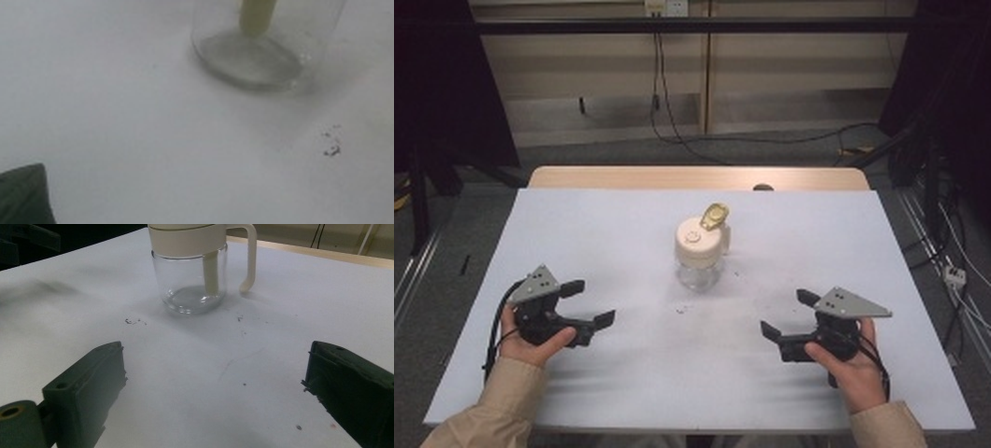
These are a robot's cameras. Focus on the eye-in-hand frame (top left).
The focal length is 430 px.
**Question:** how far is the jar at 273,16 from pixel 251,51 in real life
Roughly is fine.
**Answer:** 2 centimeters

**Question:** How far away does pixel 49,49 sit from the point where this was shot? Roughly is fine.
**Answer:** 26 centimeters

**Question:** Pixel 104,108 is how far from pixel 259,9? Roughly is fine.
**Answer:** 10 centimeters

